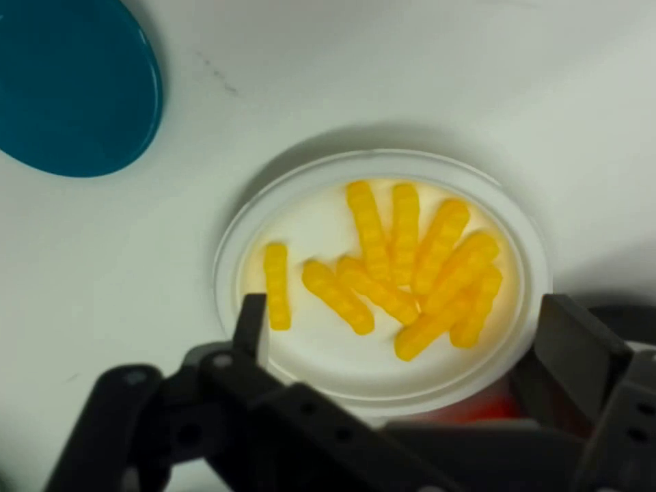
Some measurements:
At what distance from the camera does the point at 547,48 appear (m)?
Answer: About 0.214 m from the camera.
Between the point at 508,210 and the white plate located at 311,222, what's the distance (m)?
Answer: I get 0.095 m.
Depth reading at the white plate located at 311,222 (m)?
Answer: 0.258 m, roughly.
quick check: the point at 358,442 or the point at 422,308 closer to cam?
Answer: The closer one is the point at 358,442.
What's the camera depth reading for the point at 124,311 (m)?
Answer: That's 0.300 m.
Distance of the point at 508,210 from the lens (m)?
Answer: The point at 508,210 sits about 0.241 m away.
